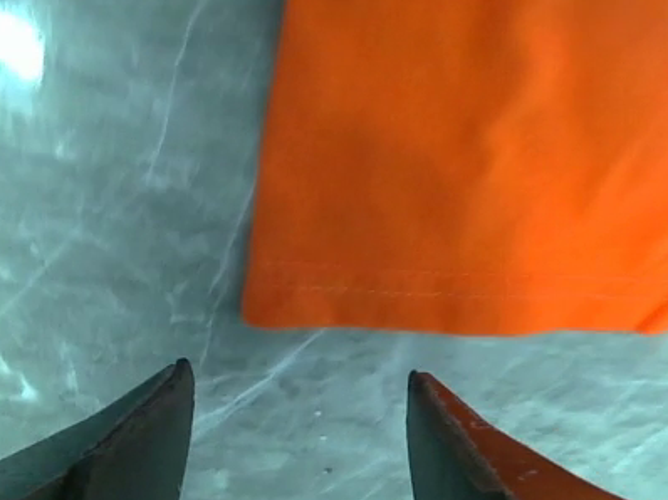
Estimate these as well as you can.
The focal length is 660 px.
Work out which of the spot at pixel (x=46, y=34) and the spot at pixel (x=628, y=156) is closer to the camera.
the spot at pixel (x=46, y=34)

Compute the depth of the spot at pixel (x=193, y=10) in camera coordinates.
135 mm

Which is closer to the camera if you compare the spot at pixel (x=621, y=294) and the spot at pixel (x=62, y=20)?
the spot at pixel (x=62, y=20)

